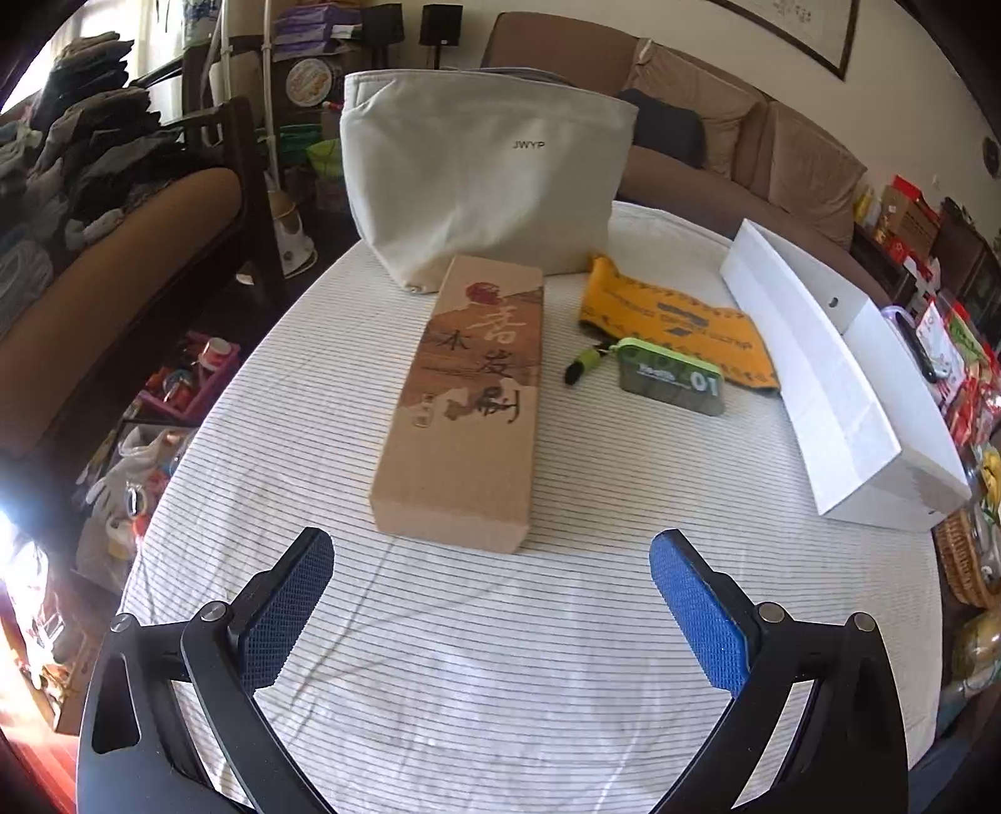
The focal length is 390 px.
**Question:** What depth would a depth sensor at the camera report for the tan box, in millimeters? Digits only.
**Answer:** 206

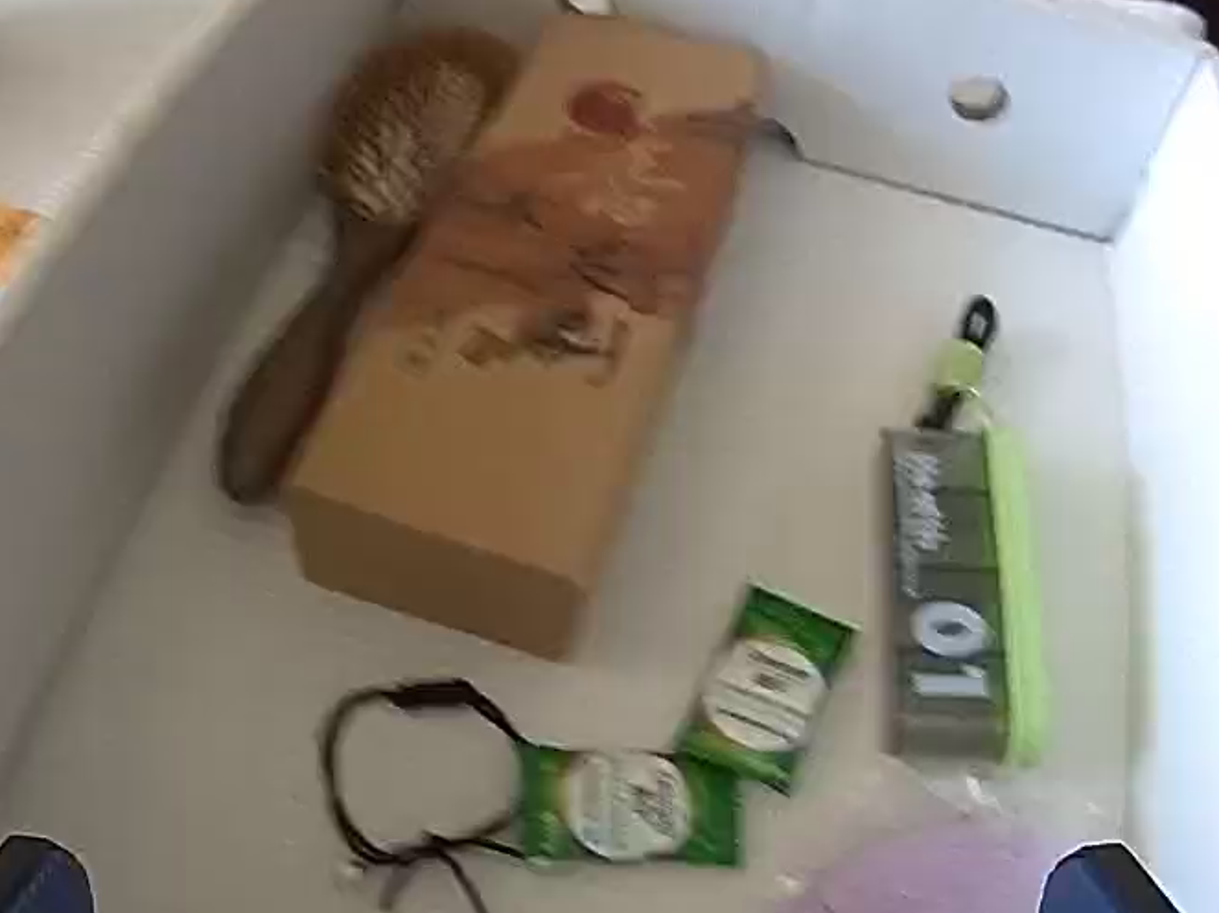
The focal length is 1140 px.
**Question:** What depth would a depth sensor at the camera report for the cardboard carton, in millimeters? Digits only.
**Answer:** 307

